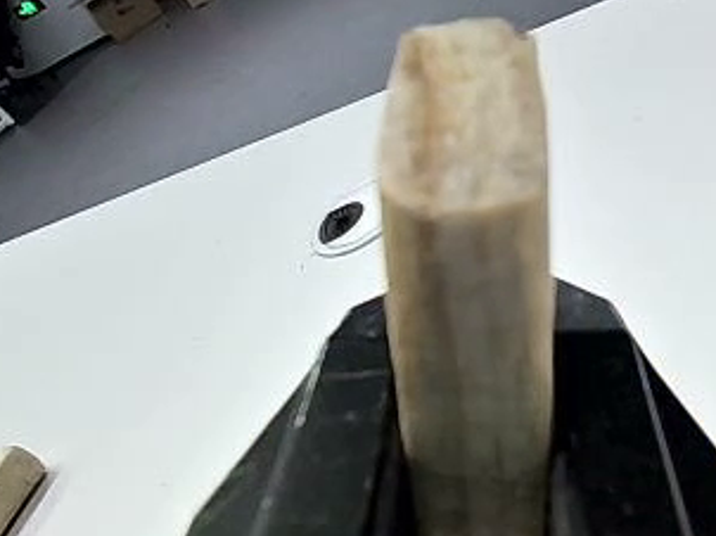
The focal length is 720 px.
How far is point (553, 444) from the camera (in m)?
0.064
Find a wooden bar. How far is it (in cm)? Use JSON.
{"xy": [463, 221], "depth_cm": 5.5}
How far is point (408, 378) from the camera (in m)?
0.061
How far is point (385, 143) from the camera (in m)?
0.060
